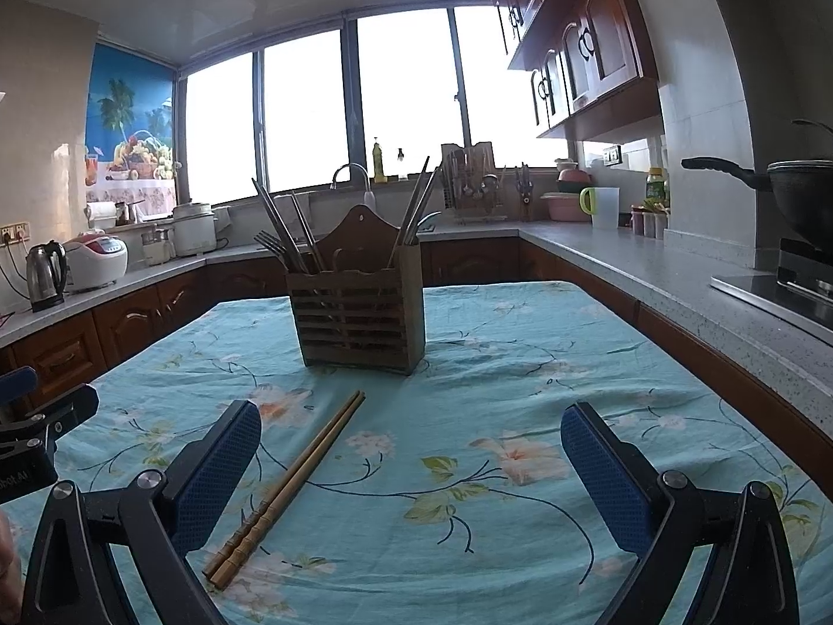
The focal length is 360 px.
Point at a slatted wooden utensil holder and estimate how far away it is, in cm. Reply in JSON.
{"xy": [360, 312], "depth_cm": 38.8}
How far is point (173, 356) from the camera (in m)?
0.47
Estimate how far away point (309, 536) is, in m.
0.18
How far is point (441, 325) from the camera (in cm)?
52.2
